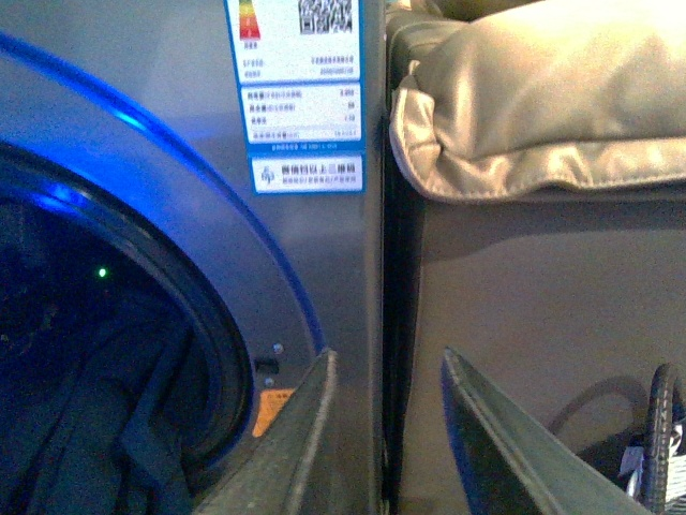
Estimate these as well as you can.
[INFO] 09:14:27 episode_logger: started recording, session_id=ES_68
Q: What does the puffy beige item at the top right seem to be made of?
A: It seems to be made of soft, padded fabric.
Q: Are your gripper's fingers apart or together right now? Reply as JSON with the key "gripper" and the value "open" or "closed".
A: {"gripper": "open"}
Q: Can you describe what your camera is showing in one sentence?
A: I see a grey front-loading washing machine with dark fabric behind its round opening and printed stickers on its front, next to a grey panel with a puffy beige cushion-like item on top, and my two gripper fingers at the bottom.
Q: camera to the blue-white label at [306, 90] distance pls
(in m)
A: 0.219
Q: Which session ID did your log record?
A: The session ID in the log is ES_68.
